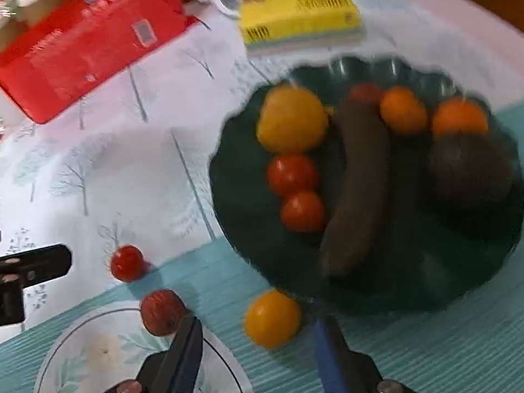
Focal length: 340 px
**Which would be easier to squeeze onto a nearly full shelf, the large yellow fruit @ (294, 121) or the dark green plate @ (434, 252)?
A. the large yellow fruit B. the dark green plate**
A

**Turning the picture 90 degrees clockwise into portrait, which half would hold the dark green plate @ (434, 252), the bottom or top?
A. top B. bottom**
B

